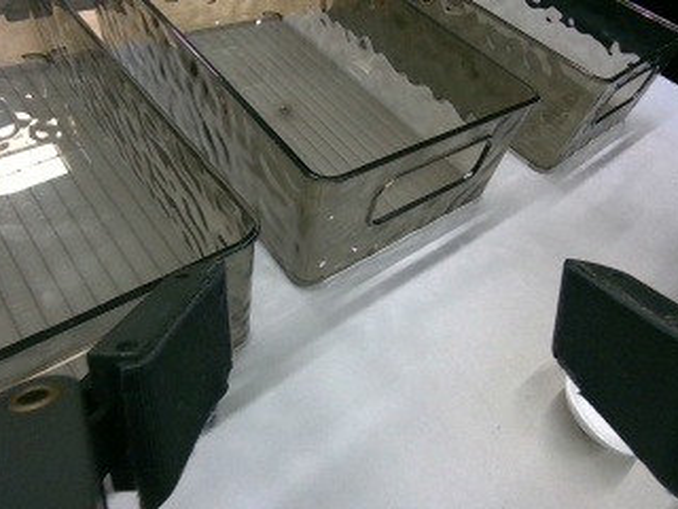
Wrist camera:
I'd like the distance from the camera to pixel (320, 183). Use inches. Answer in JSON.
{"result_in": 6.9}
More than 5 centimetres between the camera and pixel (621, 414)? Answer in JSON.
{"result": true}
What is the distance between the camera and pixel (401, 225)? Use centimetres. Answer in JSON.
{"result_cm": 24.9}
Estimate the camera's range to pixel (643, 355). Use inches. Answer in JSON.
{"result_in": 2.9}
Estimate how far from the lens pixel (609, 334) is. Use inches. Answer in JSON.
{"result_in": 3.2}
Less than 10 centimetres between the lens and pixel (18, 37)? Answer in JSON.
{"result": false}
